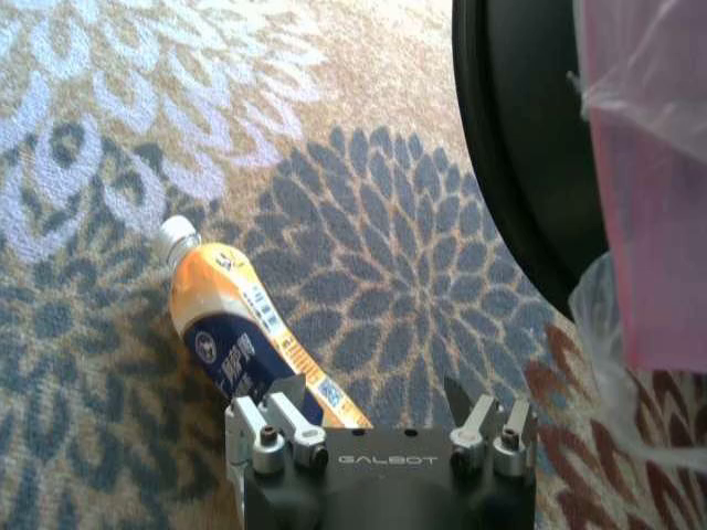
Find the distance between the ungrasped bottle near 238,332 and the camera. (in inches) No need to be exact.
Looks like 9 in.
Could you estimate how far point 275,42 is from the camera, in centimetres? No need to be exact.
Its depth is about 46 cm.
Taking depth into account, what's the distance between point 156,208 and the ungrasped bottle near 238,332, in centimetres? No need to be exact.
About 14 cm.
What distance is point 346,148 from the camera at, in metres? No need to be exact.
Approximately 0.42 m.
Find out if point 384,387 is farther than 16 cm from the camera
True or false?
True
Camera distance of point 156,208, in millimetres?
310 mm.
